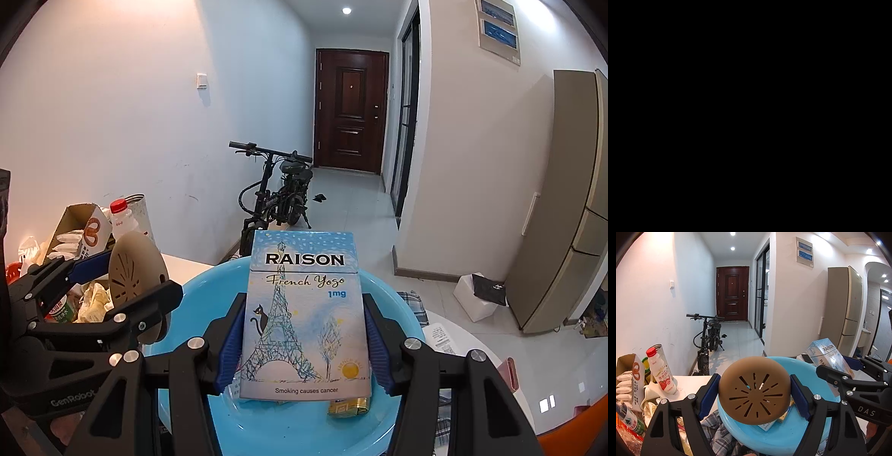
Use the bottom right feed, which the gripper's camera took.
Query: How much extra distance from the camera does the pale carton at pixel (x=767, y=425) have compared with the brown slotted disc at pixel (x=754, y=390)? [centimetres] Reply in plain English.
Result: The offset in depth of the pale carton at pixel (x=767, y=425) relative to the brown slotted disc at pixel (x=754, y=390) is 11.6 cm.
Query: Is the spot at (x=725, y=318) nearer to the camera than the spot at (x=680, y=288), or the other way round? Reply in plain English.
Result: Depth-wise, of the spot at (x=680, y=288) and the spot at (x=725, y=318), the nearer is the spot at (x=680, y=288).
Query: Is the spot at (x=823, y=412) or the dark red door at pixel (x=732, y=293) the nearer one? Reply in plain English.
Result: Between the spot at (x=823, y=412) and the dark red door at pixel (x=732, y=293), the one closer to the camera is the spot at (x=823, y=412).
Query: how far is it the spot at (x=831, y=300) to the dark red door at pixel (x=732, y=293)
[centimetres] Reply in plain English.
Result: The distance from the spot at (x=831, y=300) to the dark red door at pixel (x=732, y=293) is 311.3 cm.
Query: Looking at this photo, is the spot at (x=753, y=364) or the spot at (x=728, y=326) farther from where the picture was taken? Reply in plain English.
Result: From the camera's viewpoint, the farther of the spot at (x=753, y=364) and the spot at (x=728, y=326) is the spot at (x=728, y=326).
